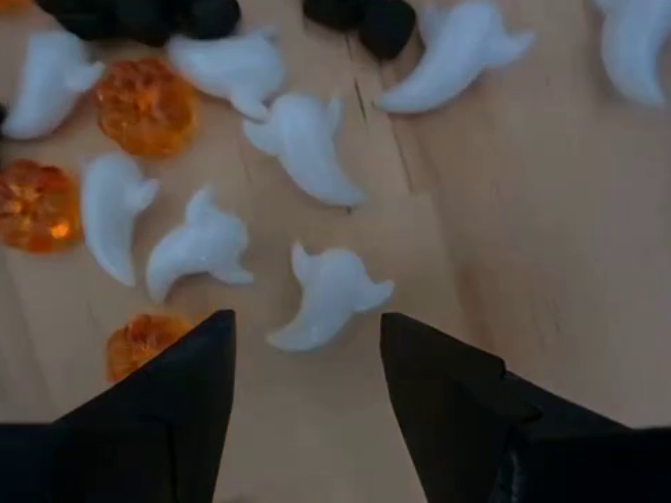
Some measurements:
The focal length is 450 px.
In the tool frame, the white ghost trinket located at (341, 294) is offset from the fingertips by 0.6 centimetres right, 0.6 centimetres up and 0.9 centimetres forward.
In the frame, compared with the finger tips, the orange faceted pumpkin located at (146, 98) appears higher.
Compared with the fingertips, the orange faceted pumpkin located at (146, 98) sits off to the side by 4.2 centimetres left.
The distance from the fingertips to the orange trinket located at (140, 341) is 4.7 centimetres.
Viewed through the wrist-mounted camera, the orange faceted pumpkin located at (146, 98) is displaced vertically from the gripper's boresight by 5.4 centimetres up.
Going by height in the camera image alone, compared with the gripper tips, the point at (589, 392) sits lower.
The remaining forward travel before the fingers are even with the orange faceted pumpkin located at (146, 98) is 2.0 centimetres.
